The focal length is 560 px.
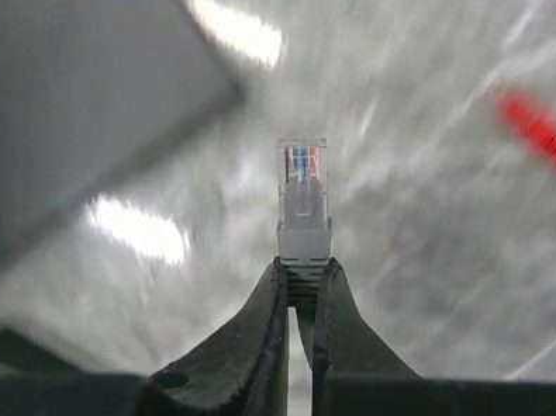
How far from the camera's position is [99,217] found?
23.6 centimetres

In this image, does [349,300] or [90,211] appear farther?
[90,211]

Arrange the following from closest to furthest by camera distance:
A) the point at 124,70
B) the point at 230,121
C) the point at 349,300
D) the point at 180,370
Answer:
the point at 180,370
the point at 349,300
the point at 124,70
the point at 230,121

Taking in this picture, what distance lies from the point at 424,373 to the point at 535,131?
4.44 inches

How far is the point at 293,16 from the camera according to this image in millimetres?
218

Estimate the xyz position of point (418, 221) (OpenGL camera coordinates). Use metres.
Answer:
(0.059, -0.006, -0.227)

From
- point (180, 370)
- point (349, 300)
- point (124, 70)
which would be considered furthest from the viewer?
point (124, 70)

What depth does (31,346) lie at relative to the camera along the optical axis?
9.51 inches

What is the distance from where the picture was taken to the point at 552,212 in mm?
223

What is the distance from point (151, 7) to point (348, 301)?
0.142m

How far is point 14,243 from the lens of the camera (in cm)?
21.3

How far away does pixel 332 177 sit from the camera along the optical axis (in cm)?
22.7

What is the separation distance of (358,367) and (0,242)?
6.91 inches

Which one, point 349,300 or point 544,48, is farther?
point 544,48

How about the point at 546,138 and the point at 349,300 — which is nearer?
the point at 349,300

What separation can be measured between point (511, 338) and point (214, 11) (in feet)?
0.605

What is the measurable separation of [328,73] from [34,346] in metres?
0.168

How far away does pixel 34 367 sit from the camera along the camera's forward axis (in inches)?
9.03

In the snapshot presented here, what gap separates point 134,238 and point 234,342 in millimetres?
153

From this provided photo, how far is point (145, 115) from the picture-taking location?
0.207 m

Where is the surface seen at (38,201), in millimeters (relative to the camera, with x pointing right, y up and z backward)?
(-87, 2, -210)

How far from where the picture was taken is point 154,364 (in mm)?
245

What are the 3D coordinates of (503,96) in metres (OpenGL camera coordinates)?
(0.091, 0.045, -0.217)
